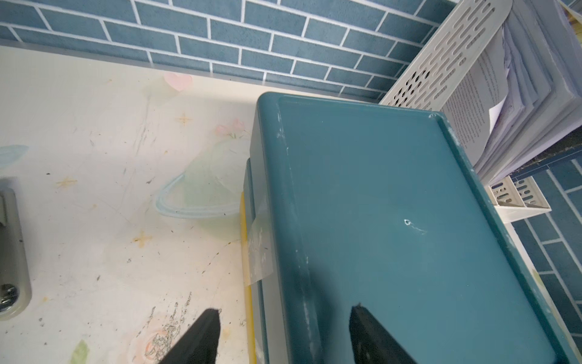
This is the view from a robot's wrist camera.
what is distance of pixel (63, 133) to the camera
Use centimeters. Approx. 32.7 cm.
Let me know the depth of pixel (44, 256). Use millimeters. Approx. 262 mm.
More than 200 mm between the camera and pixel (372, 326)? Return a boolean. False
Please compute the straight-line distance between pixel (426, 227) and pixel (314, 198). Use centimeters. Approx. 8.4 cm.
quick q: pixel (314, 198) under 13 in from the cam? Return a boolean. True
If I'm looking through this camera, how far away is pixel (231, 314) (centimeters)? Approx. 28.9 cm.
